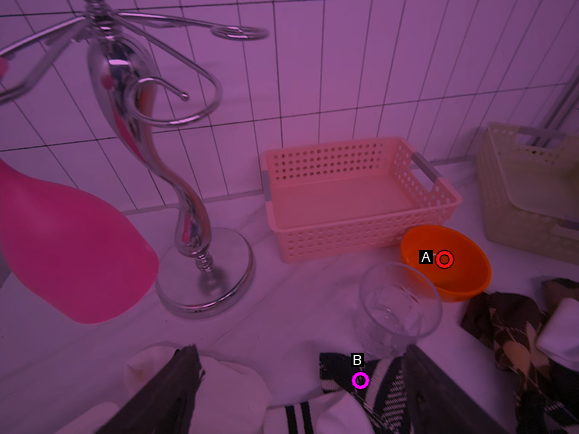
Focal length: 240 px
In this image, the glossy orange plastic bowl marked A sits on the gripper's right.
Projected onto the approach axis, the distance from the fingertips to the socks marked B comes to 9cm.
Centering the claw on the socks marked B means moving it 7cm right and 16cm down.
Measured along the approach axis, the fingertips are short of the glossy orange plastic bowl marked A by 24cm.
